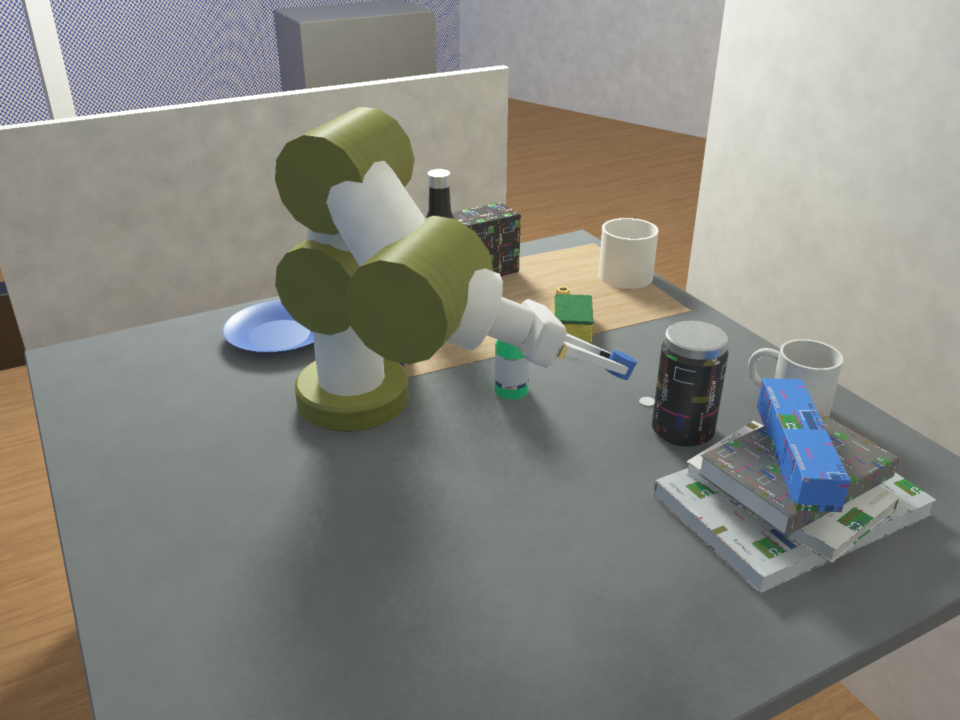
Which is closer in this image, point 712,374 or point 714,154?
point 712,374

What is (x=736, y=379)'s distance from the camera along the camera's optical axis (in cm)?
119.2

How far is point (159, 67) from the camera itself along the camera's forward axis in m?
4.104

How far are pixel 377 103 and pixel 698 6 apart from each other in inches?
138.34

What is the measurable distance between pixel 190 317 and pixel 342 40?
2055 mm

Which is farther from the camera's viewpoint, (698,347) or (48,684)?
(48,684)

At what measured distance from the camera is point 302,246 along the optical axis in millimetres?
981

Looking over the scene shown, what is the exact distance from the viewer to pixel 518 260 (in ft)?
4.815

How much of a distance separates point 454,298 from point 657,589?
0.346m

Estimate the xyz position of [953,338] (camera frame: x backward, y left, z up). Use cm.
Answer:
(-133.6, -72.0, 3.3)

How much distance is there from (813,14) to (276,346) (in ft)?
3.286

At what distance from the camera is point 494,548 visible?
2.981ft

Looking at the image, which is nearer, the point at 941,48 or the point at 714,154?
the point at 941,48

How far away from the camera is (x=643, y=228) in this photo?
1.455 m

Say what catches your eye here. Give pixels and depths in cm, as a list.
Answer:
- sponge (575, 314): 127.4 cm
- jar (690, 383): 100.9 cm

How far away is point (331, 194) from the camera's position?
0.925 metres

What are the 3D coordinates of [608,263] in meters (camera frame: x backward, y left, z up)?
(-1.423, -0.208, 0.156)

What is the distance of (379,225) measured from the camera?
2.874 ft
